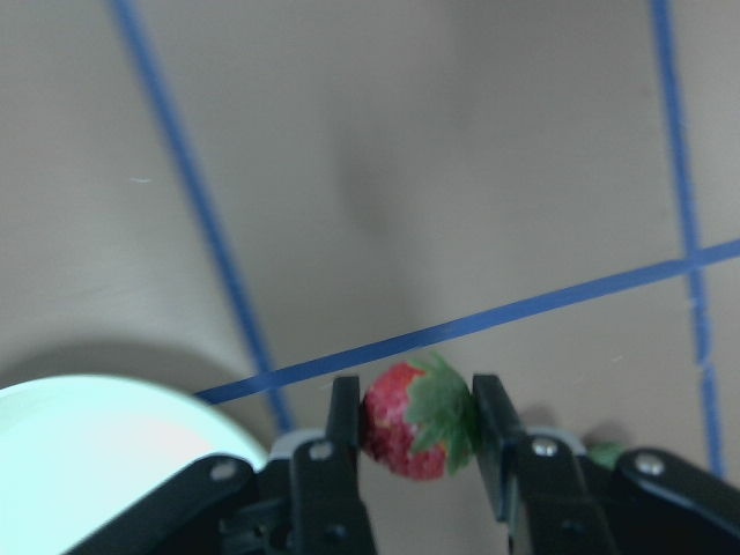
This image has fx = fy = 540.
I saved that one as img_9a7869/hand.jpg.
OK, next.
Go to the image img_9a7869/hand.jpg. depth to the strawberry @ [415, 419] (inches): 5.5
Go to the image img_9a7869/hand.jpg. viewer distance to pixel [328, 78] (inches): 9.8
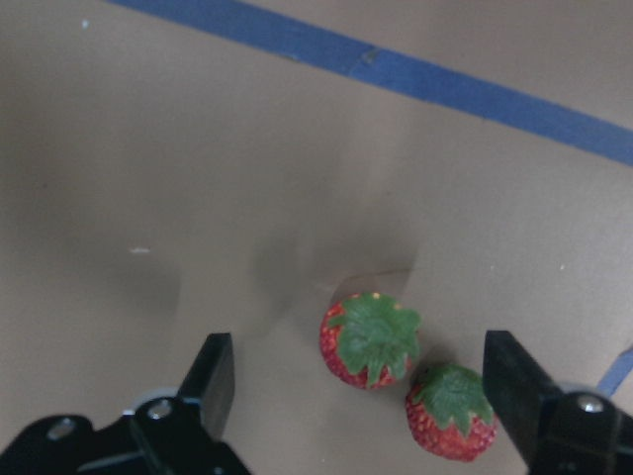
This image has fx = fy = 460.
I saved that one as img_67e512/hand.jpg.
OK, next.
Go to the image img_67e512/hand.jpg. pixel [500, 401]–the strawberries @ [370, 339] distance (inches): 1.6
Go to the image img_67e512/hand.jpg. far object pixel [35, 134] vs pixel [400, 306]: pixel [400, 306]
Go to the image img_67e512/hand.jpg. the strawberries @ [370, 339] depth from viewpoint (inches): 5.4
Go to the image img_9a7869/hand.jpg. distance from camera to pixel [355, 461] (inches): 4.8
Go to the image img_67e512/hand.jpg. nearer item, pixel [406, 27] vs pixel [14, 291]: pixel [406, 27]
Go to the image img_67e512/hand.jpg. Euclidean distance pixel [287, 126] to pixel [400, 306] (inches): 2.6
